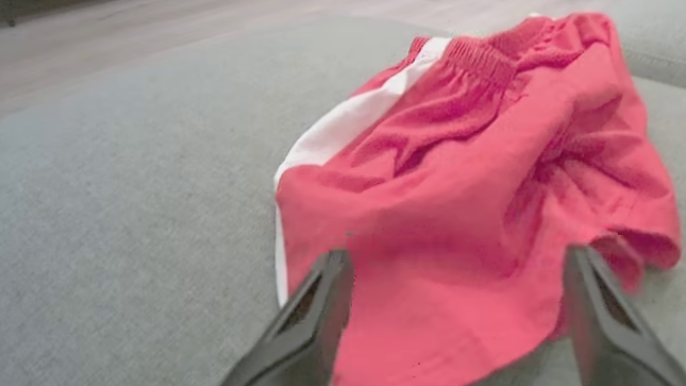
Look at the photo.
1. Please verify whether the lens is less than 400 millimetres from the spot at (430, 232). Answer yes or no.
yes
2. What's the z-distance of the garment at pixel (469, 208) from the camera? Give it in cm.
21.4 centimetres
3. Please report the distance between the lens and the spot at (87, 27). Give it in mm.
1851 millimetres
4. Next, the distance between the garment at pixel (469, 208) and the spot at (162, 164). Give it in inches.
8.8 inches
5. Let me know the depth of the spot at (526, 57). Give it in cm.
36.3 centimetres
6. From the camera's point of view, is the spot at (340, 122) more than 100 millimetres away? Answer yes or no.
yes
